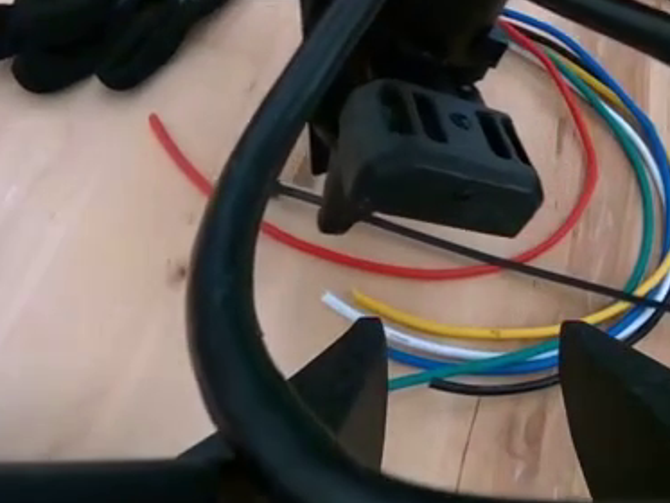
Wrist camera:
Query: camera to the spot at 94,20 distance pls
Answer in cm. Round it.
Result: Around 29 cm.
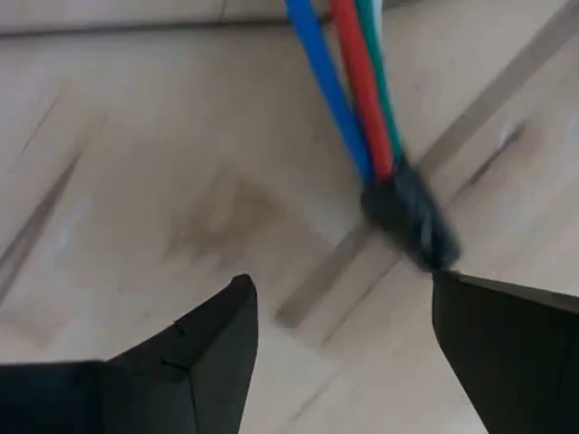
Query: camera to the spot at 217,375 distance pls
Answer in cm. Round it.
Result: Around 7 cm.
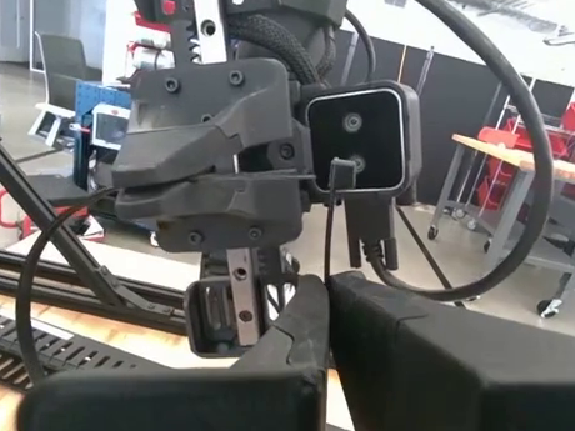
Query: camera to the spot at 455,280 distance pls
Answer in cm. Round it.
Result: Around 296 cm.
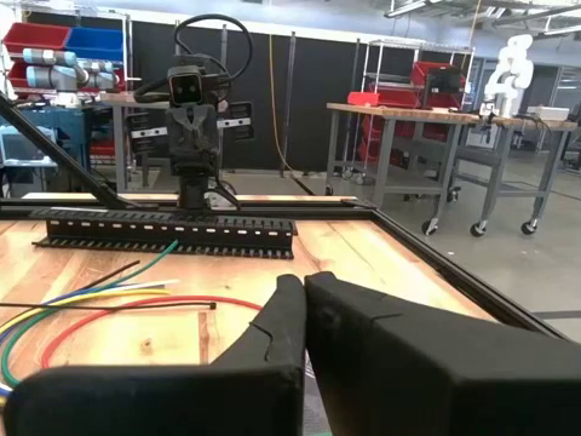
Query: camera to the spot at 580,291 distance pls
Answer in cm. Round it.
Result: Around 264 cm.
